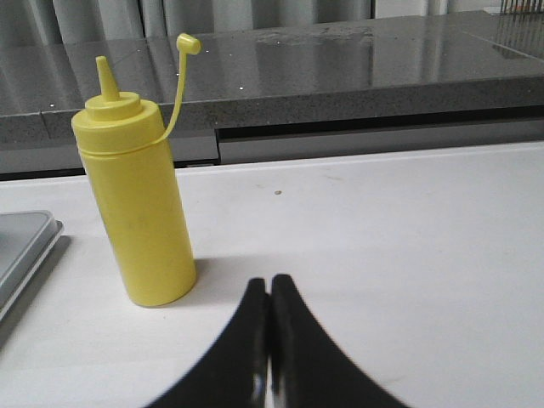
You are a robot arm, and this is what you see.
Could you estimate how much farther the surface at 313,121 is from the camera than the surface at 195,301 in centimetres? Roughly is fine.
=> The surface at 313,121 is farther by 24 cm.
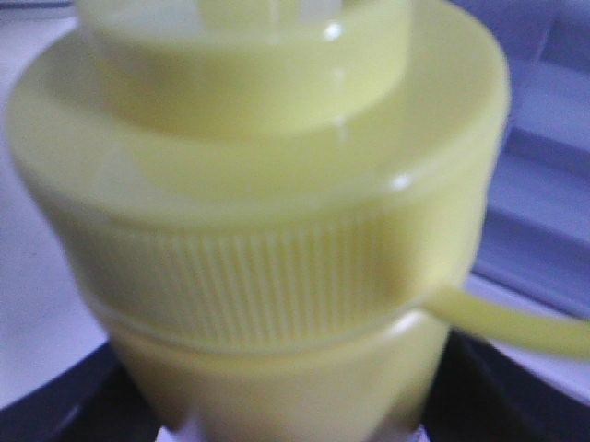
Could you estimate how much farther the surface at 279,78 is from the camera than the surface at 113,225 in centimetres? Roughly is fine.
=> The surface at 279,78 is farther by 6 cm.
